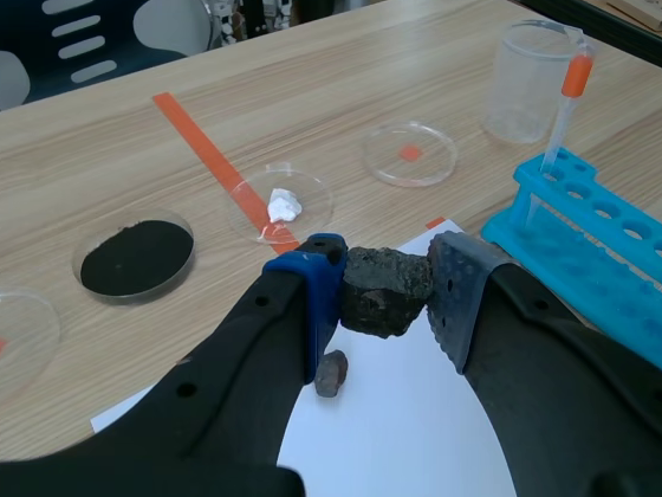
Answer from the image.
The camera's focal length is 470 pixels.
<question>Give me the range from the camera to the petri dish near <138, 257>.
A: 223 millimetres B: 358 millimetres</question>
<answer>B</answer>
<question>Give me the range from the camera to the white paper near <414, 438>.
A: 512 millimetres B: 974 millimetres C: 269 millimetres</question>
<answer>C</answer>
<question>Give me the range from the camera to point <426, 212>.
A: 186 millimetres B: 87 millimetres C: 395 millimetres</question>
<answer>C</answer>
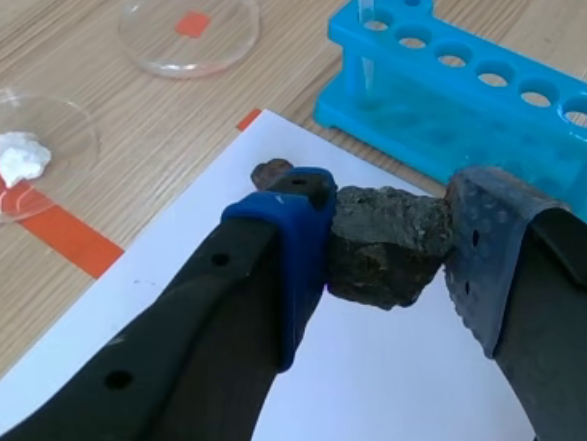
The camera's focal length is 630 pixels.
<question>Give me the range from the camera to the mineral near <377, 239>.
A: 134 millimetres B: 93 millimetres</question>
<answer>A</answer>
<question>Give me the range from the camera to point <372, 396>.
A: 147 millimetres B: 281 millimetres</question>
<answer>B</answer>
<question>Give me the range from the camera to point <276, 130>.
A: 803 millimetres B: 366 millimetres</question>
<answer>B</answer>
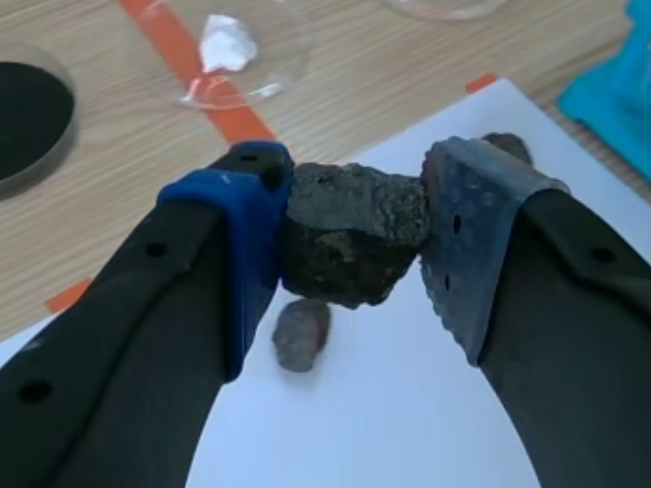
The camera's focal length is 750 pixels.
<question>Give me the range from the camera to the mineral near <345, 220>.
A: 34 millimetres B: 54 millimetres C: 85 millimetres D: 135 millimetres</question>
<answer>D</answer>
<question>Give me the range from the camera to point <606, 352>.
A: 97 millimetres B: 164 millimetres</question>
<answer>A</answer>
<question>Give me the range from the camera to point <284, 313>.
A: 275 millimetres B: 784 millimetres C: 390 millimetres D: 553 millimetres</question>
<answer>A</answer>
